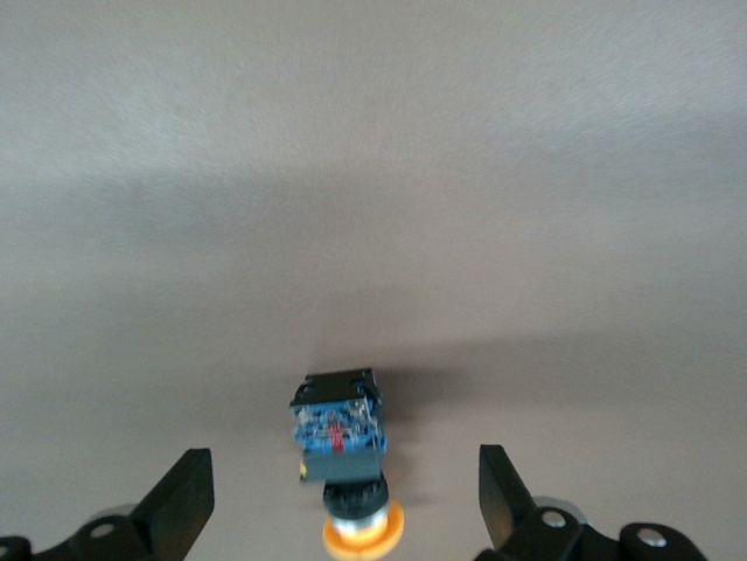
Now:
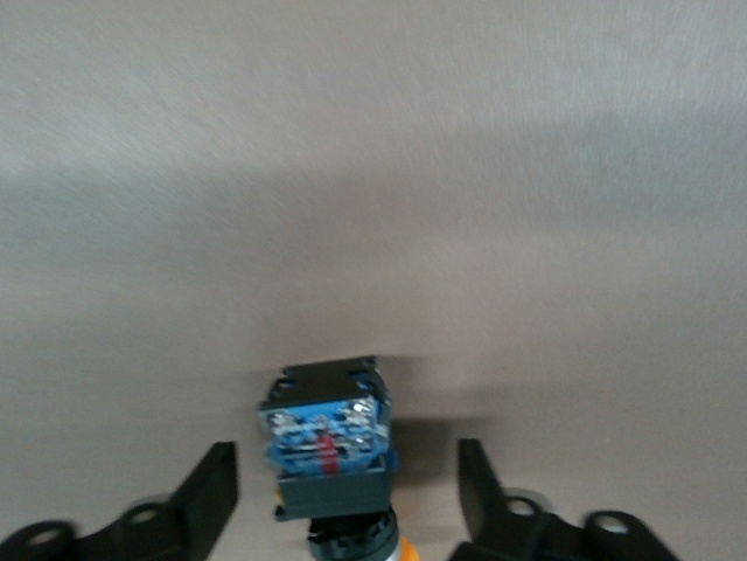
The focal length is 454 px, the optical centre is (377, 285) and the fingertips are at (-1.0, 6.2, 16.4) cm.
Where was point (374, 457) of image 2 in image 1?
[369, 440]
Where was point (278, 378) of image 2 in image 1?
[301, 383]
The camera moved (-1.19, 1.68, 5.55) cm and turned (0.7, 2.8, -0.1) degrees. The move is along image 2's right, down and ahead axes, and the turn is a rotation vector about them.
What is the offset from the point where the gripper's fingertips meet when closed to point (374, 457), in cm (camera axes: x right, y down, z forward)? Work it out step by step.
In image 1: (369, 440)
Lens distortion: small
Without the rotation = (369, 440) rotated by (-0.7, -2.8, 0.1) degrees = (346, 447)
Shift in x = 346 - 374 = -28 px
Pixels from centre = 346 - 377 = -31 px
Depth = (focal length * move right - pixels from centre * move ahead) / shift = (454 * (-1.19) - (-31) * 5.55) / (-28) = (-540.26 - (-172.05)) / (-28) = -368.21 / (-28) = 13.2 cm
Right of the camera = (x - centre x) * depth / focal length = (374 - 377) * 13.2 / 454 = -0.1 cm
Down from the camera = (y - centre y) * depth / focal length = (457 - 285) * 13.2 / 454 = 5.0 cm
Offset = (right, down, depth) - fingertips = (-0.1, 5.0, 13.2) - (-1.0, 6.2, 16.4) = (0.9, -1.2, -3.2) cm
Between the fingers? maybe
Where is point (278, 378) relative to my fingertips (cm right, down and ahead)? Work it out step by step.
In image 1: (301, 383)
Lens distortion: small
Without the rotation = (301, 383) rotated by (-0.7, -2.8, 0.1) degrees = (278, 390)
Shift in y = 390 - 378 = 12 px
Pixels from centre = 390 - 285 = 105 px
Depth = (focal length * move down - pixels from centre * move ahead) / shift = (454 * 1.68 - 105 * 5.55) / 12 = (762.72 - 582.75) / 12 = 179.97 / 12 = 15.0 cm
Right of the camera = (x - centre x) * depth / focal length = (278 - 377) * 15.0 / 454 = -3.3 cm
Down from the camera = (y - centre y) * depth / focal length = (378 - 285) * 15.0 / 454 = 3.1 cm
Offset = (right, down, depth) - fingertips = (-3.3, 3.1, 15.0) - (-1.0, 6.2, 16.4) = (-2.3, -3.1, -1.4) cm
Between the fingers? no
